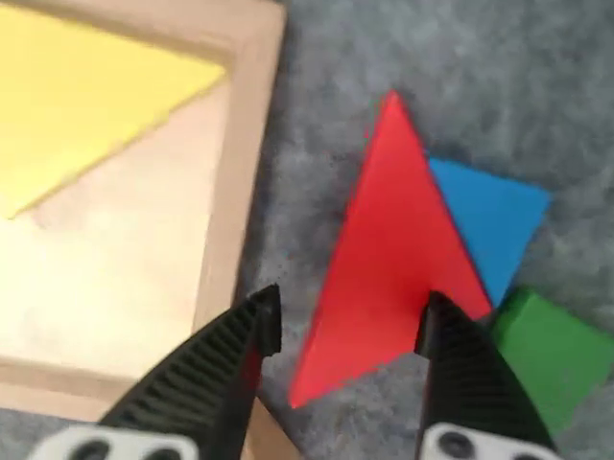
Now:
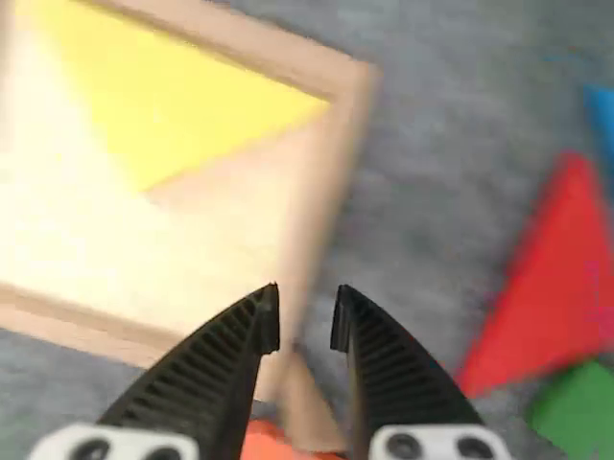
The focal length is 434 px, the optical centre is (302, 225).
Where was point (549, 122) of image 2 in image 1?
[555, 54]
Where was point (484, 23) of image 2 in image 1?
out of view
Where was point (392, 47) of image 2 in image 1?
out of view
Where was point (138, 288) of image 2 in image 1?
[54, 324]
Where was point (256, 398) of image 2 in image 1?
hidden
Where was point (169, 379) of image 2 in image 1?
on the gripper
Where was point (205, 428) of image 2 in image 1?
on the gripper
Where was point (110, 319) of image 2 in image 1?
[31, 360]
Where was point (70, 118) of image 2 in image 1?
out of view
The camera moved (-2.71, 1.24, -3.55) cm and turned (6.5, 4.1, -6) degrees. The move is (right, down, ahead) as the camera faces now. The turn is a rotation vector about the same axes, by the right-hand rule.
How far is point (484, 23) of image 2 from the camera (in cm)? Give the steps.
Match in image 1: out of view, so can't triangulate
Depth by eye ≈ 14.3 cm
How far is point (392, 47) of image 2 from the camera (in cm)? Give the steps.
Match in image 1: out of view, so can't triangulate
Depth by eye ≈ 14.3 cm
